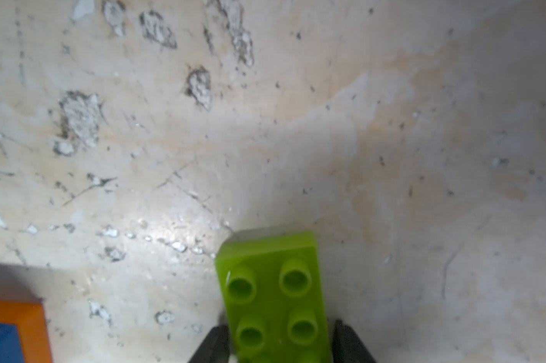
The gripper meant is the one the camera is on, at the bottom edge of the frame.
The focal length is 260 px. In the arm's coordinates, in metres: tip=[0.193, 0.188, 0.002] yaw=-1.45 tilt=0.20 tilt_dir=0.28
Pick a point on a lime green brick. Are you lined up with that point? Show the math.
Lime green brick: at (272, 288)
Where the gripper would land: (273, 341)
Gap right in the image ≈ 0.000 m
Gap up in the image ≈ 0.029 m
Image right, in the arm's axes = (cos(yaw), sin(yaw)) = (cos(-1.45), sin(-1.45)) = (0.121, -0.993)
Image up, in the arm's axes = (-sin(yaw), cos(yaw)) = (0.993, 0.121)
Move = gap right × image right + gap up × image up = 0.000 × (0.121, -0.993) + 0.029 × (0.993, 0.121) = (0.029, 0.004) m
Goal = tip + move = (0.193, 0.188) + (0.029, 0.004) = (0.222, 0.192) m
Distance to move = √(0.029² + 0.004²) = 0.029 m
Lined up (within 0.02 m)? 0.029 ≥ 0.02, so no
